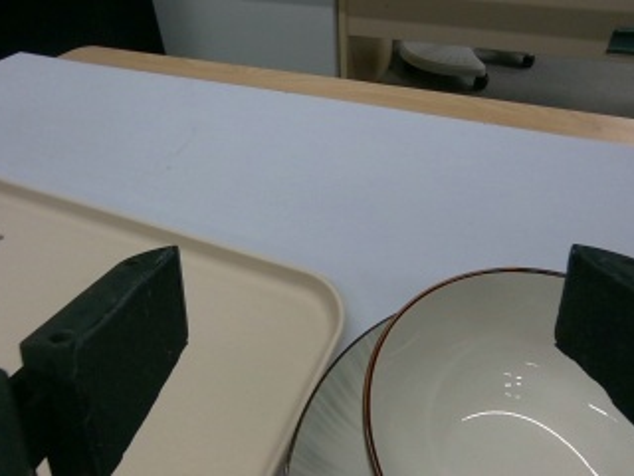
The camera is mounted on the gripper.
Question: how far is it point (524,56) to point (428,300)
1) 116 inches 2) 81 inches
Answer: 2) 81 inches

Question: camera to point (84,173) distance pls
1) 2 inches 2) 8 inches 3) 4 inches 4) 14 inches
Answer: 4) 14 inches

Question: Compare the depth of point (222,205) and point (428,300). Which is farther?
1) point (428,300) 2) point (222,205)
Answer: 2) point (222,205)

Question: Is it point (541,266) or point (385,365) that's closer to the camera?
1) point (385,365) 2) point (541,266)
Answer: 1) point (385,365)

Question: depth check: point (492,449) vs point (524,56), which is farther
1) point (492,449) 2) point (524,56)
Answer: 2) point (524,56)

